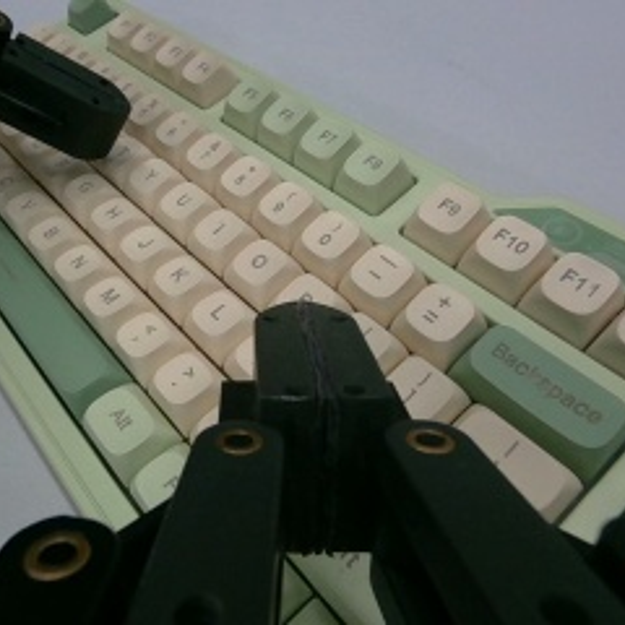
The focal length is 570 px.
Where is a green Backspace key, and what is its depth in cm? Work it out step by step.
Position in the image: (545, 381)
Edge pixels: (521, 429), (569, 368)
Apparent span = sqrt((569 - 521)^2 + (429 - 368)^2) = 78 px
Actual span: about 1.7 cm
Depth = focal length * actual span / apparent span = 570 * 1.7 / 78 = 12.4 cm
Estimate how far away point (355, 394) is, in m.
0.074
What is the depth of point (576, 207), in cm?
15.7
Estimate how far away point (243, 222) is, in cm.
17.0
